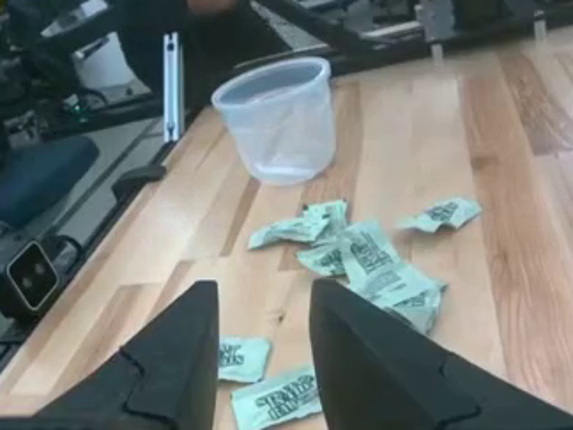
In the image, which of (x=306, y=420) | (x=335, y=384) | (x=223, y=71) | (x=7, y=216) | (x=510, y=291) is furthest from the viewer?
(x=7, y=216)

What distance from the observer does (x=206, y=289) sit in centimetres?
10.1

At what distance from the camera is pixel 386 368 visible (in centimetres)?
7.3

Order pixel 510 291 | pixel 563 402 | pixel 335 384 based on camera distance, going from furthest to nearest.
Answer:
pixel 510 291 → pixel 563 402 → pixel 335 384

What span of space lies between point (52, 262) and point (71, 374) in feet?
0.40

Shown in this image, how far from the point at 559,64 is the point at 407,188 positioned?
243 millimetres

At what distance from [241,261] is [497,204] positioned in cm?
17.9

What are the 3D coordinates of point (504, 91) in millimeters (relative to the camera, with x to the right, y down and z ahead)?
(198, -114, 554)

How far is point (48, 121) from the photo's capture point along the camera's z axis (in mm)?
858

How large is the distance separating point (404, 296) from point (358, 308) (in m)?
0.25

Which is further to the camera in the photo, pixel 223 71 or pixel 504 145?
pixel 223 71

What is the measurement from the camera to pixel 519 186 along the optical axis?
413 mm

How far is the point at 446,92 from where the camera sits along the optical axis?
1.930 ft

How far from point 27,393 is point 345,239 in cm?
23.1

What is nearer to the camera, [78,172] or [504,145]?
[504,145]

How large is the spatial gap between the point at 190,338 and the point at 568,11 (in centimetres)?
70.5

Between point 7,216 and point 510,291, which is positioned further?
point 7,216

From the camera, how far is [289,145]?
0.48 metres

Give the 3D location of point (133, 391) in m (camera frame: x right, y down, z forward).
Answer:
(-0.017, 0.020, 0.063)

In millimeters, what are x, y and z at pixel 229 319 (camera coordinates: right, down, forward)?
(-38, 66, 365)

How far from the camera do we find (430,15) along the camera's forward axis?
0.68 m

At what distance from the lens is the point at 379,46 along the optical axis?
0.72 m

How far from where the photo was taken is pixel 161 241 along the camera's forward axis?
0.48 meters
